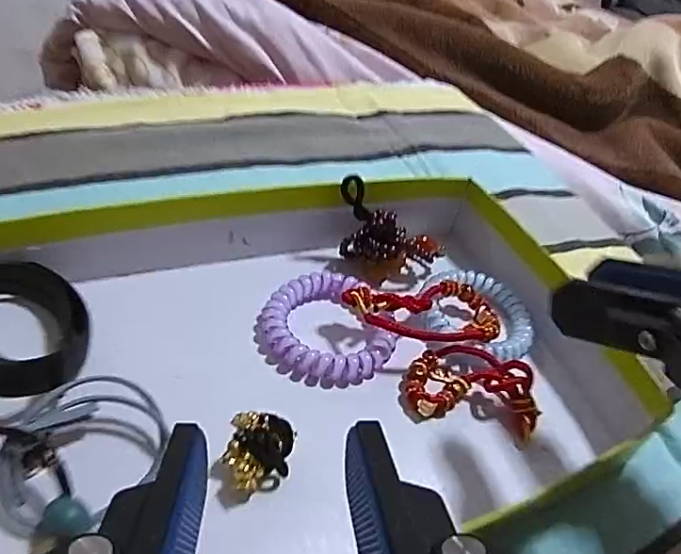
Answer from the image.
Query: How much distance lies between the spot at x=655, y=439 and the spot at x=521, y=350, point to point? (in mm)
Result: 74 mm
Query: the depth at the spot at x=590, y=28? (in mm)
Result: 1023 mm
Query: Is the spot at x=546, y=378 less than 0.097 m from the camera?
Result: no
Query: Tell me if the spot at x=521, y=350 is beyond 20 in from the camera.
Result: no
